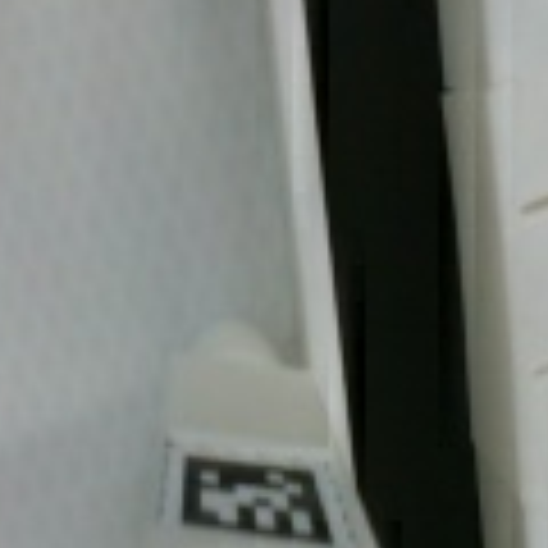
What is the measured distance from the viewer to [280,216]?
18.1 centimetres

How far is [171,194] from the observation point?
0.178 meters

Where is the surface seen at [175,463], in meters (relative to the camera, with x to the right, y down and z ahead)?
(-0.015, 0.016, 0.110)

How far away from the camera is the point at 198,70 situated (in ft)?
0.581

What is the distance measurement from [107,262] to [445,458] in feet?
0.300

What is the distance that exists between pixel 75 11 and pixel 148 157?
0.026 metres

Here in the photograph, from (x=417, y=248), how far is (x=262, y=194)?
0.040 m

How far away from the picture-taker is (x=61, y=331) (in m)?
0.178

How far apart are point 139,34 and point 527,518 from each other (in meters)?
0.110

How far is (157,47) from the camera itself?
6.92 inches

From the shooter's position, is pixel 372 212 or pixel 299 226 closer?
pixel 299 226

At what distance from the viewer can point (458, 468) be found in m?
0.191

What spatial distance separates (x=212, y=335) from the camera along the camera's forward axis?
0.590ft

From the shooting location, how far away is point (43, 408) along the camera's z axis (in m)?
0.179

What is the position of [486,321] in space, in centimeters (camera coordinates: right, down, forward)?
(5.0, 0.6, 17.3)

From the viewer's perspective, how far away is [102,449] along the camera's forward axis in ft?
0.594

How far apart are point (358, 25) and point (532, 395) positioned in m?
0.064

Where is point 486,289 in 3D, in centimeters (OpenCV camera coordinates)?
(4.9, 0.2, 17.1)

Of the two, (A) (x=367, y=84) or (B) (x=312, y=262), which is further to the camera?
(A) (x=367, y=84)

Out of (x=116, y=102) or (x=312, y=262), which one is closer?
(x=312, y=262)

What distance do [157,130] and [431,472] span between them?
0.086 m
